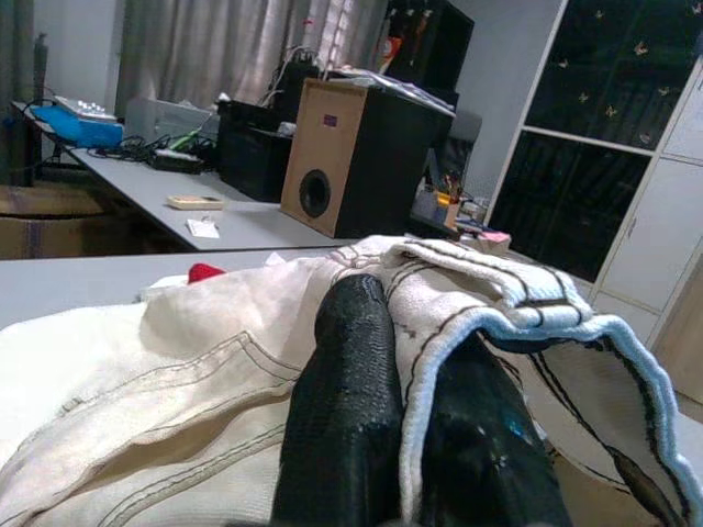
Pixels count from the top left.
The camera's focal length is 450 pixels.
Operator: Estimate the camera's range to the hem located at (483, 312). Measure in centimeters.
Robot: 6.4 cm
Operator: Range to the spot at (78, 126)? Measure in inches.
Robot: 42.6 in
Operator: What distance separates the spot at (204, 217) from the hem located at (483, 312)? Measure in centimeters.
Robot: 88.5 cm
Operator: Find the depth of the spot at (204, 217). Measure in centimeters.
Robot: 88.4 cm
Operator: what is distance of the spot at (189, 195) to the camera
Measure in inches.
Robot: 36.7 in
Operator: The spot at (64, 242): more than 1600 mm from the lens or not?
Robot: No
